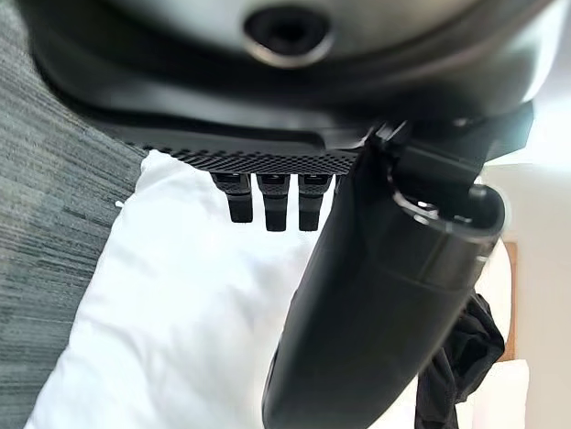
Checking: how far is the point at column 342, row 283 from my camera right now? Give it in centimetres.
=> 6.1 cm
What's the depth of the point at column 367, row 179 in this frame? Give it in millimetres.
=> 60 mm
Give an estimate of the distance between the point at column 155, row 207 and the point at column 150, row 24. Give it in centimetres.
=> 29.8 cm
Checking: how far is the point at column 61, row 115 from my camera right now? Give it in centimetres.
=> 59.7 cm
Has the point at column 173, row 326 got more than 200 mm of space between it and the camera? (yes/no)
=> Yes
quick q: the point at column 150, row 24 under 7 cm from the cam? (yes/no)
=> Yes
